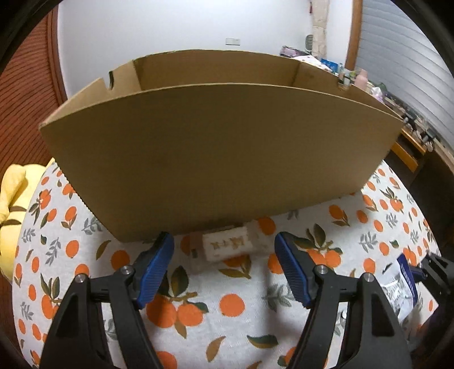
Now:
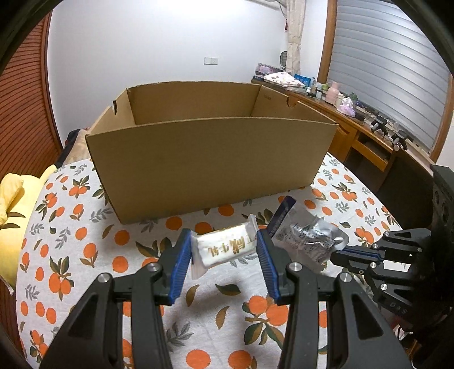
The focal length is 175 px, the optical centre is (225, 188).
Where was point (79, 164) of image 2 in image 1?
hidden
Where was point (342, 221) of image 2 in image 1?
[392, 239]
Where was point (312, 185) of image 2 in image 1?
[362, 190]
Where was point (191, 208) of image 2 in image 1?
[217, 224]
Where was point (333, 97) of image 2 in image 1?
[362, 85]
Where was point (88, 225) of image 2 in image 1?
[80, 238]
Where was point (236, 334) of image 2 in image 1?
out of view
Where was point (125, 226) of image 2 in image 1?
[125, 245]
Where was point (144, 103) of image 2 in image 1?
[155, 77]
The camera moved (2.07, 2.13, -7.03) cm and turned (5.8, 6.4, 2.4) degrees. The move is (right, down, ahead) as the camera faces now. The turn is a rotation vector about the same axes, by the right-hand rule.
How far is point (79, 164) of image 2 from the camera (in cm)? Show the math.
Same point in image 1: hidden, so can't triangulate
Depth by eye ≈ 26.7 cm
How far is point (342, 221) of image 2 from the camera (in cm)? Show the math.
Same point in image 1: (392, 239)
Lens distortion: too large to triangulate
Depth by eye ≈ 23.0 cm
